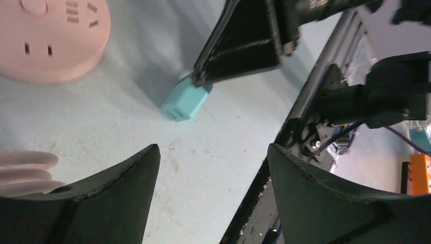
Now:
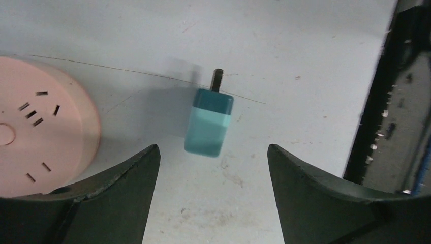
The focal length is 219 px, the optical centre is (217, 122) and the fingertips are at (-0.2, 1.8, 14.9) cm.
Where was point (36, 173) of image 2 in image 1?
[36, 49]
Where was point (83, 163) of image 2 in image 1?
[84, 67]
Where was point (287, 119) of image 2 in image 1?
[223, 138]
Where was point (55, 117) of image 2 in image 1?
[89, 28]
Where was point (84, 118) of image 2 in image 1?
[105, 44]
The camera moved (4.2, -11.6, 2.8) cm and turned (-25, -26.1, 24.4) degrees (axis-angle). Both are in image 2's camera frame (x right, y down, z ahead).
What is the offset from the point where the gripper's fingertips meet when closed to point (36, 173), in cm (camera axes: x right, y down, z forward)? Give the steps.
Same point in image 1: (36, 49)
Lens distortion: small
Without the rotation = (36, 49) rotated by (25, 26.1, -24.4) degrees = (118, 20)
Parallax in y = 20 − 173 = -153 px
Pixels from centre = 20 − 122 = -102 px
Depth = (focal length × move down − pixels from centre × move ahead) ÷ parallax = (219 × (-11.6) − (-102) × 2.8) ÷ (-153) = (-2540.4 − (-285.6)) ÷ (-153) = -2254.8 ÷ (-153) = 14.7 cm
Right of the camera ≈ -12.3 cm
Down from the camera ≈ 3.5 cm
Offset = (right, down, depth) − fingertips = (-12.3, 3.5, 14.7) − (-0.2, 1.8, 14.9) = (-12.1, 1.7, -0.2) cm
Is that point where the fingertips would close? no
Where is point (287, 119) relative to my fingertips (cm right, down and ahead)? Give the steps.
Same point in image 1: (223, 138)
Lens distortion: small
Without the rotation = (223, 138) rotated by (25, 26.1, -24.4) degrees = (319, 5)
Parallax in y = 5 − 119 = -114 px
Pixels from centre = 5 − 122 = -117 px
Depth = (focal length × move down − pixels from centre × move ahead) ÷ parallax = (219 × (-11.6) − (-117) × 2.8) ÷ (-114) = (-2540.4 − (-327.6)) ÷ (-114) = -2212.8 ÷ (-114) = 19.4 cm
Right of the camera = (x − centre x) × depth ÷ focal length = (287 − 217) × 19.4 ÷ 219 = 6.2 cm
Down from the camera = (y − centre y) × depth ÷ focal length = (119 − 122) × 19.4 ÷ 219 = -0.3 cm
Offset = (right, down, depth) − fingertips = (6.2, -0.3, 19.4) − (-0.2, 1.8, 14.9) = (6.4, -2.1, 4.5) cm
Is that point where the fingertips would close? no
